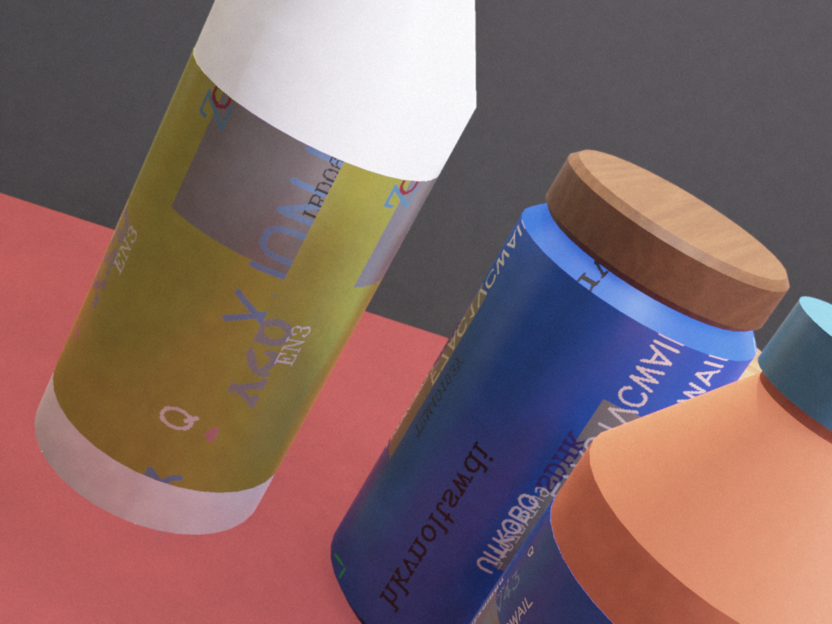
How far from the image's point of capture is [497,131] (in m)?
0.780

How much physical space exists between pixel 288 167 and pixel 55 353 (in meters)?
0.128

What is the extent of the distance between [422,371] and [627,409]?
0.671ft

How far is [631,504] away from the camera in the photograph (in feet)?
0.647

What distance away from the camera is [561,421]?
264 millimetres

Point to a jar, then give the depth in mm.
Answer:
[549, 378], 263 mm

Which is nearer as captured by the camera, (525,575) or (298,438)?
(525,575)

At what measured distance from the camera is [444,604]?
286 millimetres

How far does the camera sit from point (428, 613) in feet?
0.944

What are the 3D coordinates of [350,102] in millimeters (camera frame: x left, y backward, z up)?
(14, -250, 46)

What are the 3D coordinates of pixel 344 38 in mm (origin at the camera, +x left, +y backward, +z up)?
(16, -247, 60)

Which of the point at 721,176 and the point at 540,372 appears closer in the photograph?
the point at 540,372

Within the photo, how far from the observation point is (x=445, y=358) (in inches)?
11.43

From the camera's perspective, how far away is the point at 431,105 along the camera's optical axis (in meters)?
0.257

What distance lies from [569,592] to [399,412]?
22.1 centimetres

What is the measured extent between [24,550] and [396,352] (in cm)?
21.7

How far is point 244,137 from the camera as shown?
25.6 centimetres

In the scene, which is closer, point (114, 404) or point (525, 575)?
point (525, 575)
